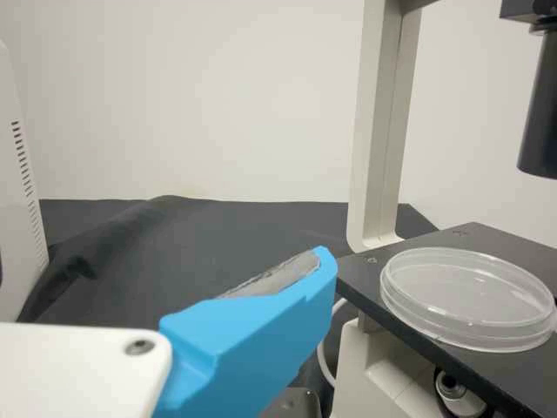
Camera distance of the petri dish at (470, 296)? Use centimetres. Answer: 21.6 centimetres.
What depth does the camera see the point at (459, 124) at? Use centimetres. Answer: 87.0 centimetres.
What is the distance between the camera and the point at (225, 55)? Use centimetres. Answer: 88.0 centimetres.
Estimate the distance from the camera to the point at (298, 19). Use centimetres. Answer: 84.6 centimetres.
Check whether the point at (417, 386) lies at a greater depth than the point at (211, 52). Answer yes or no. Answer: No.
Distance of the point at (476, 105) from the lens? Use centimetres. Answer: 85.3 centimetres.
